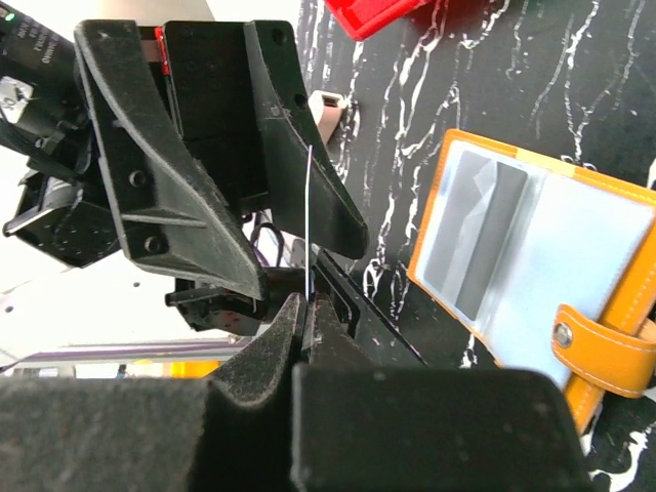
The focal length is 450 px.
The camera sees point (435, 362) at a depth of 0.289 metres.
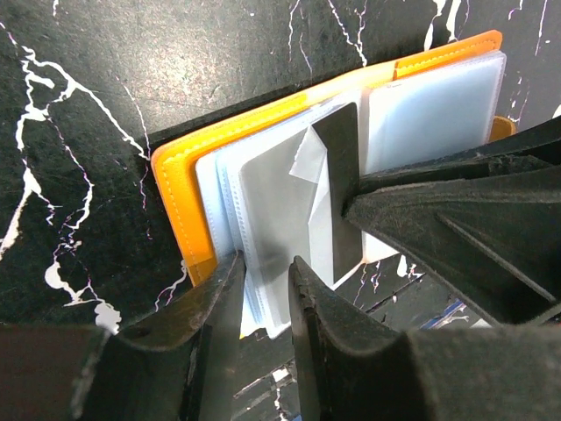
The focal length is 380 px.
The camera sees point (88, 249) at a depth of 0.118 metres.
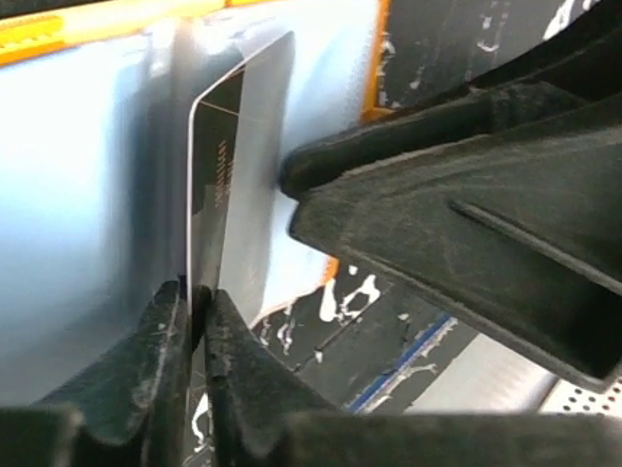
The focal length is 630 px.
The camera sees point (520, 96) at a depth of 0.167 metres.
